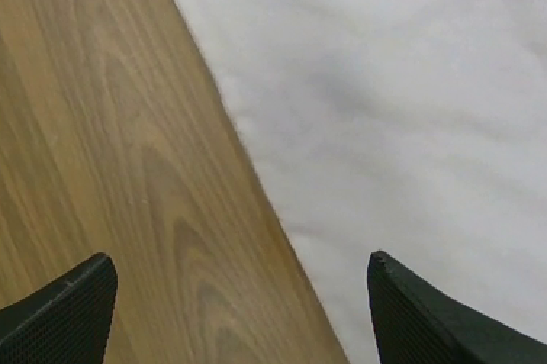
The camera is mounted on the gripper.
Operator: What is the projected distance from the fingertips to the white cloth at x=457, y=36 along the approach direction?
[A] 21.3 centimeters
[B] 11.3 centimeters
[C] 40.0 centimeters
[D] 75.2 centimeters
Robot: [B]
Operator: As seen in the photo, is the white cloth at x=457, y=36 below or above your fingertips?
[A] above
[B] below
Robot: [A]
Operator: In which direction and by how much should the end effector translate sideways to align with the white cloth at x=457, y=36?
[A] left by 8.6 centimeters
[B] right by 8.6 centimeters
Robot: [B]
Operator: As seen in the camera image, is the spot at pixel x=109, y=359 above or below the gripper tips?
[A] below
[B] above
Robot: [A]
